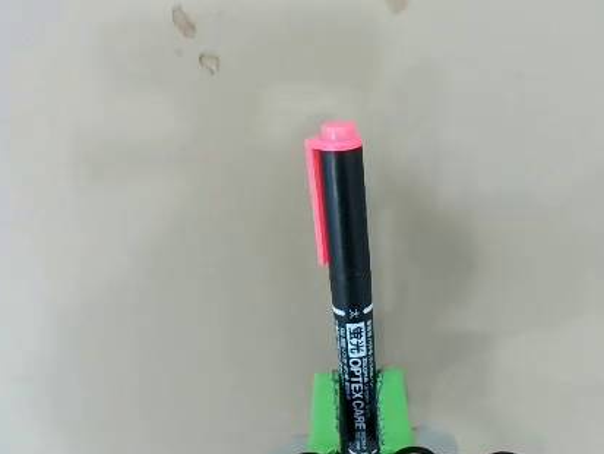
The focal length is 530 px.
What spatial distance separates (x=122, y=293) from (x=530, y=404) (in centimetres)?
14.8

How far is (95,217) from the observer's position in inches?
6.32

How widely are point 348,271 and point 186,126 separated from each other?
0.068 metres

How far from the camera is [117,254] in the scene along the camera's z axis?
16.4 centimetres

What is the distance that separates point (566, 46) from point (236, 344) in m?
0.138

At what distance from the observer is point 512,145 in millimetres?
144

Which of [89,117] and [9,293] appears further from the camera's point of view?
[9,293]

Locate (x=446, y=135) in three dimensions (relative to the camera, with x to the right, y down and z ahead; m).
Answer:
(0.041, -0.026, 0.145)

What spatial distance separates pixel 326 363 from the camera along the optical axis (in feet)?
0.559

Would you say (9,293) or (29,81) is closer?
(29,81)

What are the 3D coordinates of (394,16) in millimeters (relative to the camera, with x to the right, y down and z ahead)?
(24, -57, 135)

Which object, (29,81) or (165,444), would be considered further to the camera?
(165,444)

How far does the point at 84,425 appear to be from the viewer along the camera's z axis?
0.618 feet

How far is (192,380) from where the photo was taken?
177 mm

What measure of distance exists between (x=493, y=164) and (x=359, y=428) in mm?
83

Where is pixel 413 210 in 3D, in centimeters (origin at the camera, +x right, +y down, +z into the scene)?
(3.2, -0.5, 15.2)

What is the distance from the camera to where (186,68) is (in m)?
0.144

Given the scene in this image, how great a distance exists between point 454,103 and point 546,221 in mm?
47

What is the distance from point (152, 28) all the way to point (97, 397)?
0.132 metres

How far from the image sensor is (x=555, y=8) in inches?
5.11

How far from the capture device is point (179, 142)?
0.496ft
